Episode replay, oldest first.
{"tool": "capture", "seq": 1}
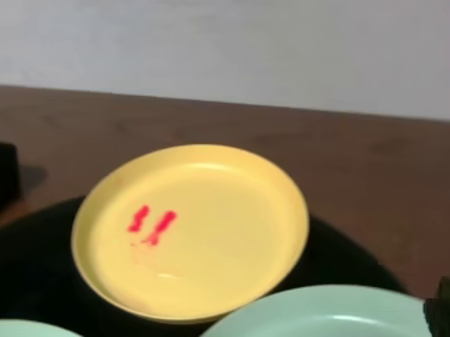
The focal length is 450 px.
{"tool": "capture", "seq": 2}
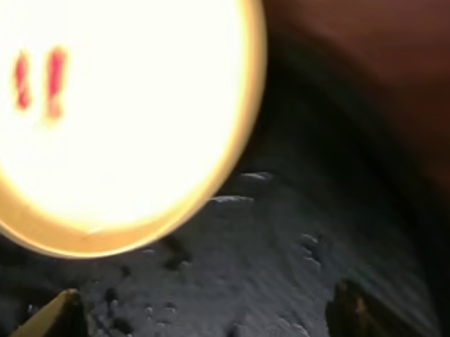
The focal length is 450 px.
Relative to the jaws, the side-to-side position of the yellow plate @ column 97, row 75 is 5.2cm left.
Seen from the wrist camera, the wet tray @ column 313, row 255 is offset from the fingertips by 5.0cm right.
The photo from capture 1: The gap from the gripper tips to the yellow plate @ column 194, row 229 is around 27.3cm.
